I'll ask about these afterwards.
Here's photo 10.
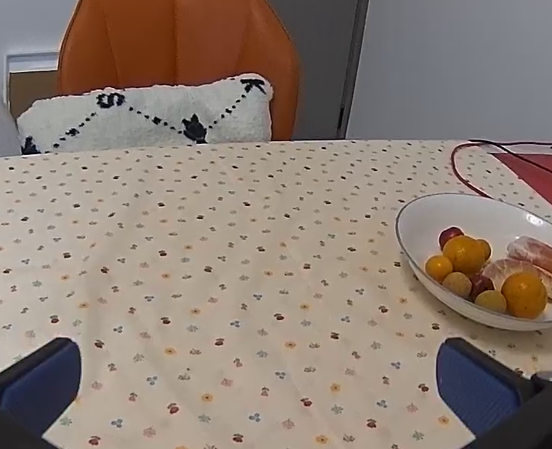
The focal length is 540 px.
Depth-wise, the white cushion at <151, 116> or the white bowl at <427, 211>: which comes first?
The white bowl.
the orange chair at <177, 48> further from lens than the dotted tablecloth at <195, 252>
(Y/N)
Y.
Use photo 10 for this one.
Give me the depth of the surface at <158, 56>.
About 101.7 cm.
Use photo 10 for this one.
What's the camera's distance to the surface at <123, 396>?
About 33.0 cm.
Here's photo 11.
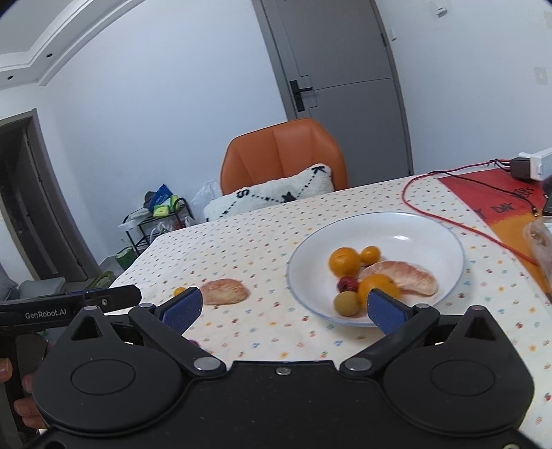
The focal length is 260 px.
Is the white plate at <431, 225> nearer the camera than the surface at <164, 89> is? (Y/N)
Y.
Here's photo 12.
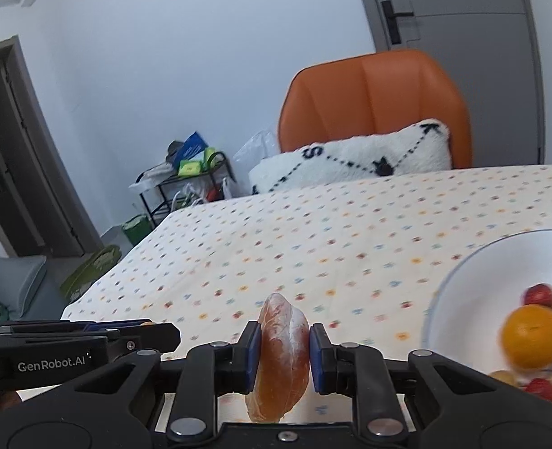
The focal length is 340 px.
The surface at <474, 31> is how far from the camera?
About 124.9 cm.
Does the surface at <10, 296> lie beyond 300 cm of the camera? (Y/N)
N.
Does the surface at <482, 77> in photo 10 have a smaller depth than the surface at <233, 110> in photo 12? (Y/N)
Y.
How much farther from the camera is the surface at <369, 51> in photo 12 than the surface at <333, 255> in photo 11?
120.5 cm.
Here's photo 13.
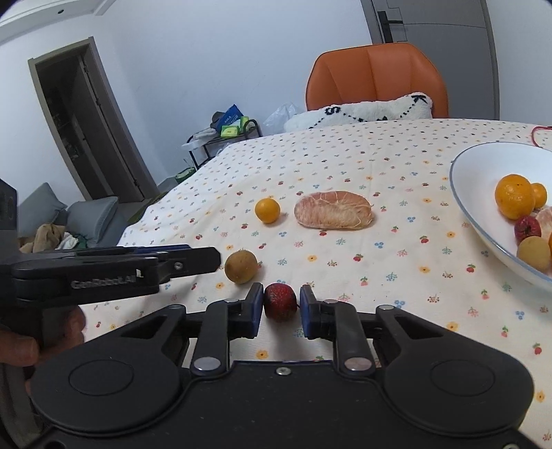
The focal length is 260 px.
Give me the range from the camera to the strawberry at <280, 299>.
About 12.9 cm.
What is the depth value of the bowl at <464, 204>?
About 14.9 cm.
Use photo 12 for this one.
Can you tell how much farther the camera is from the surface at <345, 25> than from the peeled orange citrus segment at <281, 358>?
About 135.1 cm.
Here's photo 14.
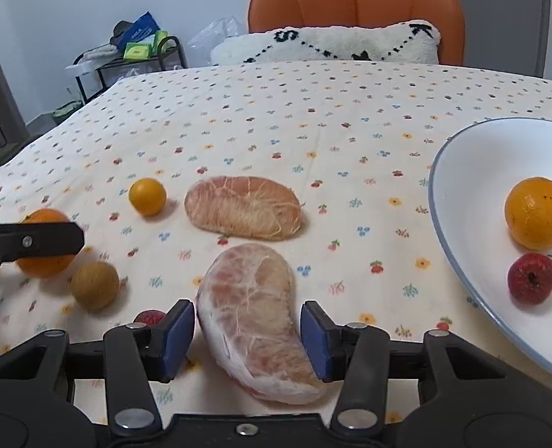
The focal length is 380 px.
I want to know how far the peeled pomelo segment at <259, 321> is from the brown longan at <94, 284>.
About 9.9 cm.
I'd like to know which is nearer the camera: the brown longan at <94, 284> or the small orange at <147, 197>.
The brown longan.
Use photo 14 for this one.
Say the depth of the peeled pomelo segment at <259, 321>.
About 13.1 cm.
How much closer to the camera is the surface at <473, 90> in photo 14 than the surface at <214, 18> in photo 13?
110.4 cm.
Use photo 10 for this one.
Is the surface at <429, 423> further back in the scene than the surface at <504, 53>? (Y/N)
N.
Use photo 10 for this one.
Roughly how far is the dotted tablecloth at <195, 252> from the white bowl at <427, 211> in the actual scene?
About 23.3 cm.
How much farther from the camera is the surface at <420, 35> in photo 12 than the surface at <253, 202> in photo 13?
105.7 cm.
